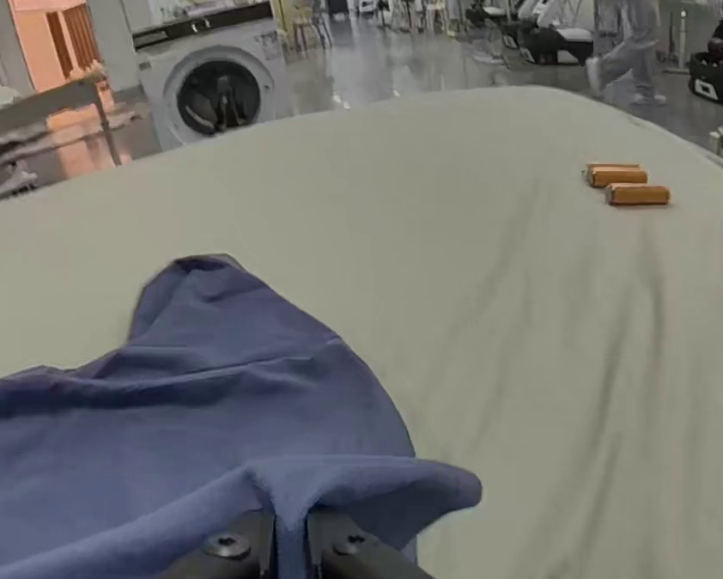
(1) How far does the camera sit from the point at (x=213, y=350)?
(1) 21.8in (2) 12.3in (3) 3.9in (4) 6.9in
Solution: 2
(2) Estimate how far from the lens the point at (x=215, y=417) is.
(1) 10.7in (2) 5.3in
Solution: 1
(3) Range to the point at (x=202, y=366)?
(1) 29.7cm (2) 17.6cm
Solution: 1
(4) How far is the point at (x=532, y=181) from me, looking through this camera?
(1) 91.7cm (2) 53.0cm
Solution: 2
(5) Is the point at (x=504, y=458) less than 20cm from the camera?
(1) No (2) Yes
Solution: 1
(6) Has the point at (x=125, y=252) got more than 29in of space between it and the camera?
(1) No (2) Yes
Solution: 1
